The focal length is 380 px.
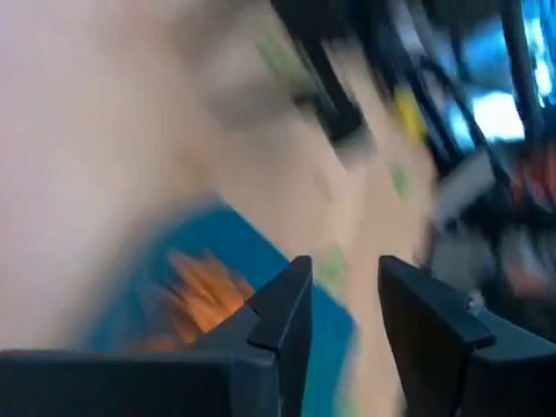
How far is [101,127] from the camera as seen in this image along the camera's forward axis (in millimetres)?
252

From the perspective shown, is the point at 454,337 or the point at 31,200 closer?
the point at 454,337

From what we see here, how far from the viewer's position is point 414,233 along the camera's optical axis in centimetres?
56.2

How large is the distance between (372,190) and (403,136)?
142mm

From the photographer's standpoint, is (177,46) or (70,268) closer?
(70,268)

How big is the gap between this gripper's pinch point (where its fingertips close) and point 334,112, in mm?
168

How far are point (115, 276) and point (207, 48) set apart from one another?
0.20 meters

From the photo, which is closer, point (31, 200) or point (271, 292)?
point (271, 292)

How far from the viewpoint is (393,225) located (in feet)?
1.69

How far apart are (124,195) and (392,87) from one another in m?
0.44

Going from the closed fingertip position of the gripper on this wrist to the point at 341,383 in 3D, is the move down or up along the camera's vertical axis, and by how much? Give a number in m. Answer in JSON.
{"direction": "down", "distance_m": 0.118}

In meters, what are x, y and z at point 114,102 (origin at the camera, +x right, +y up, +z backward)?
(-0.108, 0.070, -0.259)

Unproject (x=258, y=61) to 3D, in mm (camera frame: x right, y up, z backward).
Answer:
(-17, 138, -359)

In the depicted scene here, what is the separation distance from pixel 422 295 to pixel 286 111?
1.074 ft

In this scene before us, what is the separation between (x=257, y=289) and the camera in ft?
0.97

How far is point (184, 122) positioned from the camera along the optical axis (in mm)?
295

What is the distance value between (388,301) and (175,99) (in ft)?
0.82

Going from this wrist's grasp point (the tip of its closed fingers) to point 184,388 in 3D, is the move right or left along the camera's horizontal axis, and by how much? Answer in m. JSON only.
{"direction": "left", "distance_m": 0.029}

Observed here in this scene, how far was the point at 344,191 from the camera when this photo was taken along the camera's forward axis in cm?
43.8

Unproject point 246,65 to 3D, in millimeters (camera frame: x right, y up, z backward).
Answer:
(-28, 130, -348)

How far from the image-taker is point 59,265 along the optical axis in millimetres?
226

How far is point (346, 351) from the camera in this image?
0.30 metres

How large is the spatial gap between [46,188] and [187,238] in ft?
0.28

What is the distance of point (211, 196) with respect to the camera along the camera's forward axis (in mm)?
305

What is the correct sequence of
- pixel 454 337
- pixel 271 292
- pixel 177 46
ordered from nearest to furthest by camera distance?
1. pixel 454 337
2. pixel 271 292
3. pixel 177 46

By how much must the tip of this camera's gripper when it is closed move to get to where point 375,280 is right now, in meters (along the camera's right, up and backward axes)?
(0.105, -0.072, -0.359)

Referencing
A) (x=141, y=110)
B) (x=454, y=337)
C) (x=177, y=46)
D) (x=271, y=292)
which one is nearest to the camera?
(x=454, y=337)
